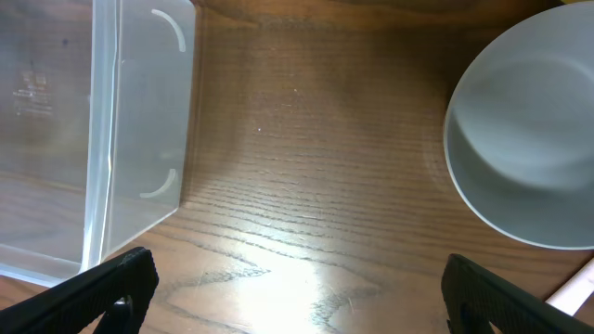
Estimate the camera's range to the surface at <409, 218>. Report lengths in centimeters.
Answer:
21.1 centimeters
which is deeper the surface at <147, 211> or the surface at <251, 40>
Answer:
The surface at <147, 211>
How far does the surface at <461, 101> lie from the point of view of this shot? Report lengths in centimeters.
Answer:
19.2 centimeters
